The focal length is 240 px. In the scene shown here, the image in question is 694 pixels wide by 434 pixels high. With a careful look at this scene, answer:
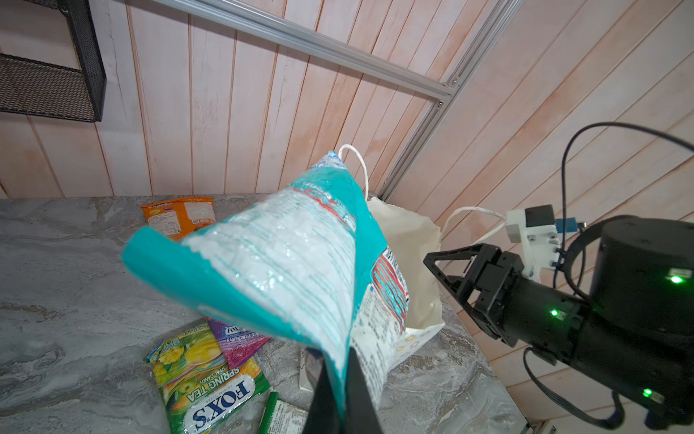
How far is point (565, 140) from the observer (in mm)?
511

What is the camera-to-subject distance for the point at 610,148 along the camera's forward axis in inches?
18.19

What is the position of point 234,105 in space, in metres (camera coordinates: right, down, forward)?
(-0.214, -0.218, 0.484)

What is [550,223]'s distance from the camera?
258 mm

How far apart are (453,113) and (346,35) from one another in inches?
14.73

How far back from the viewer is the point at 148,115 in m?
0.430

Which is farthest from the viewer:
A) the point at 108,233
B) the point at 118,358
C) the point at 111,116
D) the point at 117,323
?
the point at 108,233

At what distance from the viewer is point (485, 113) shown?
62.6 cm

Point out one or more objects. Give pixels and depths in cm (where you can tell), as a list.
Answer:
- teal pouch [286,263]
- spring-tea pouch [206,379]: 35.6 cm
- orange pouch [180,218]: 48.5 cm
- purple pouch [236,337]: 39.4 cm
- paper bag [409,245]
- marble table [56,300]: 36.5 cm

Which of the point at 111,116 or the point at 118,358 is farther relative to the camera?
the point at 111,116

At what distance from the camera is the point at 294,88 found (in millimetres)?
513

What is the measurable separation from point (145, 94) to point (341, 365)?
0.529m

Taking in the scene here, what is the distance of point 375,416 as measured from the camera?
0.064 meters

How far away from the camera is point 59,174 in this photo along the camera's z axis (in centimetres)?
43.1

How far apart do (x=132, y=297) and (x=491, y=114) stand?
2.776 feet

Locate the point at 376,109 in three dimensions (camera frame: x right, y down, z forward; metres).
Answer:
(0.093, -0.279, 0.641)

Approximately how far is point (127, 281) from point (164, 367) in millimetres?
167

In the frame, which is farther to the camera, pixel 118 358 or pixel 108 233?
pixel 108 233
